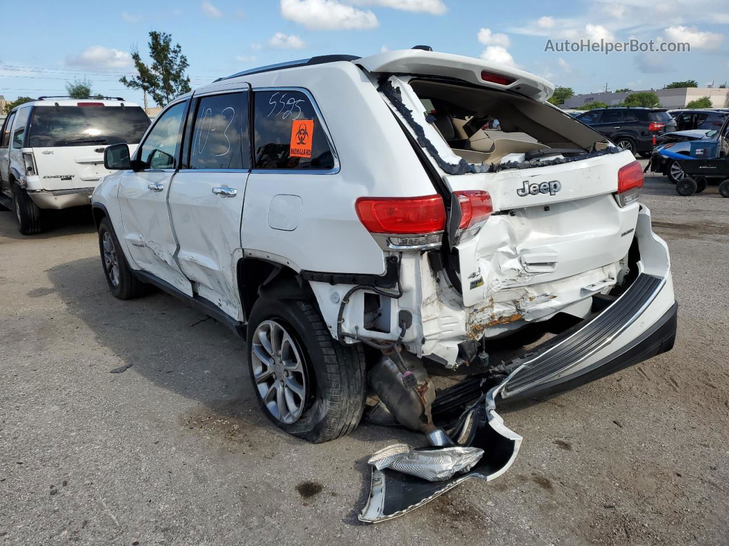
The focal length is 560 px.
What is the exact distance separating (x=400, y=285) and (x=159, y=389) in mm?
2198

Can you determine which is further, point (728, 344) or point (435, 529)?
point (728, 344)

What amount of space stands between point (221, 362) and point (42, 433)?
49.3 inches

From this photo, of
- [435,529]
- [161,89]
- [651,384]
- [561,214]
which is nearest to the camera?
[435,529]

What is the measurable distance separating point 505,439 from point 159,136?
350 cm

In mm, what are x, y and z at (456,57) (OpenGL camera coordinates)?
(464, 1090, -2842)

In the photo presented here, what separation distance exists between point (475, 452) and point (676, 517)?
2.90ft

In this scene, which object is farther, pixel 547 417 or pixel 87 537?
pixel 547 417

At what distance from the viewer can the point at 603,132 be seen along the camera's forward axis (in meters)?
18.4

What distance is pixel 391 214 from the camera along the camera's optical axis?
2.40 metres

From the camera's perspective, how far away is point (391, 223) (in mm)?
2404

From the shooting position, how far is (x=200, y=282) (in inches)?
156

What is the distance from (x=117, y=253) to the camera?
17.9 ft

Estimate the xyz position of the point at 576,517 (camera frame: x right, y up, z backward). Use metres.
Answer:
(0.93, -1.07, -2.46)

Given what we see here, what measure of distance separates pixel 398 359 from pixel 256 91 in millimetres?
1762

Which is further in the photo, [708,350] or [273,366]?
[708,350]

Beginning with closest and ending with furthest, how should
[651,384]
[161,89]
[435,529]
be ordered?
[435,529] → [651,384] → [161,89]

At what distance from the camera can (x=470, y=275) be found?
2492 millimetres

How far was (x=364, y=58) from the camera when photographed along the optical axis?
9.02 feet

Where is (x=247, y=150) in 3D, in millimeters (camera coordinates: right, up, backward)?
(-677, 710, -3262)

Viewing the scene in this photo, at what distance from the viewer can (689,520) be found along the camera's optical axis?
2420 millimetres

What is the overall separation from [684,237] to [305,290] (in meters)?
7.15

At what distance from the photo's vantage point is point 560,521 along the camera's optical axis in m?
2.45
